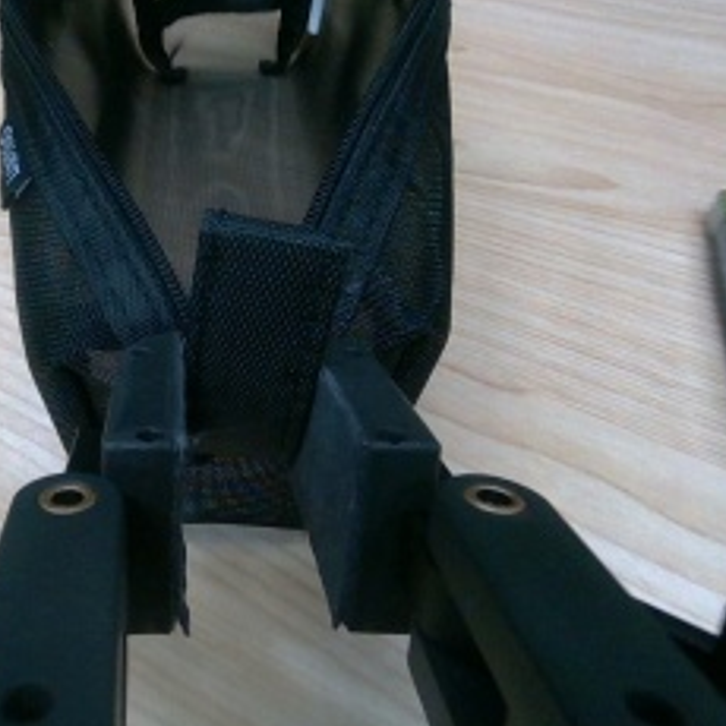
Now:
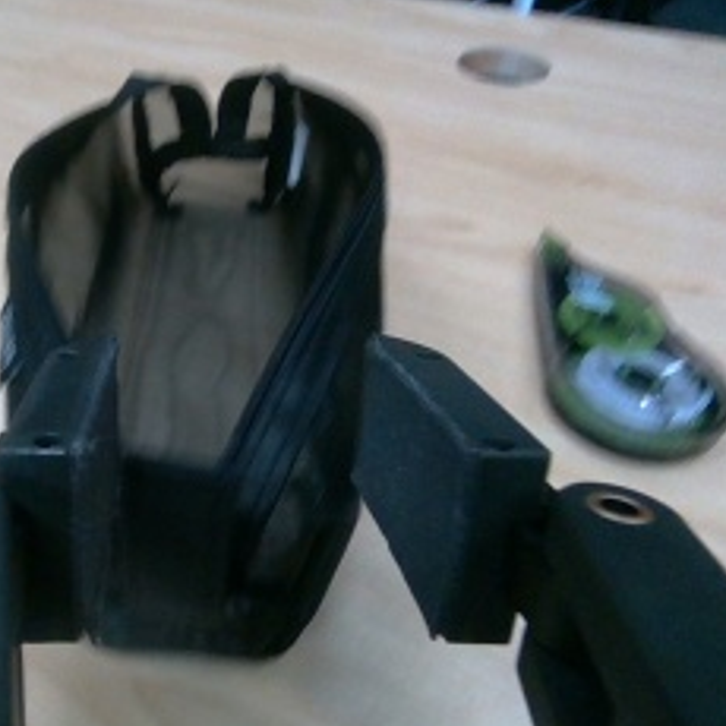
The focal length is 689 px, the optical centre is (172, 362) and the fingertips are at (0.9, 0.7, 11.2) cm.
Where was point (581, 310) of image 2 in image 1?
out of view
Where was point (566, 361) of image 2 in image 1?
out of view
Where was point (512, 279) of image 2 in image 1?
[678, 255]
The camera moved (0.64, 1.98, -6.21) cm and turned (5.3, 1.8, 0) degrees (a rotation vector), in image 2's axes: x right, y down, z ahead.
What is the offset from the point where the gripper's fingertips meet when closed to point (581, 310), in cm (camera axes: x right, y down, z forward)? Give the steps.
In image 1: out of view, so can't triangulate
Estimated depth ≈ 22.9 cm
Right of the camera = (x − centre x) × depth ÷ focal length = (581 − 172) × 22.9 ÷ 689 = 13.6 cm
Down from the camera = (y − centre y) × depth ÷ focal length = (310 − 362) × 22.9 ÷ 689 = -1.7 cm
Offset = (right, down, depth) − fingertips = (13.6, -1.7, 22.9) − (0.9, 0.7, 11.2) = (12.7, -2.4, 11.7) cm
Between the fingers? no
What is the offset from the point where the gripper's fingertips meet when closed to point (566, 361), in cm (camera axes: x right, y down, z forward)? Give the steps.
In image 1: out of view, so can't triangulate
Estimated depth ≈ 21.8 cm
Right of the camera = (x − centre x) × depth ÷ focal length = (566 − 172) × 21.8 ÷ 689 = 12.5 cm
Down from the camera = (y − centre y) × depth ÷ focal length = (361 − 362) × 21.8 ÷ 689 = 0.0 cm
Offset = (right, down, depth) − fingertips = (12.5, 0.0, 21.8) − (0.9, 0.7, 11.2) = (11.6, -0.7, 10.6) cm
Between the fingers? no
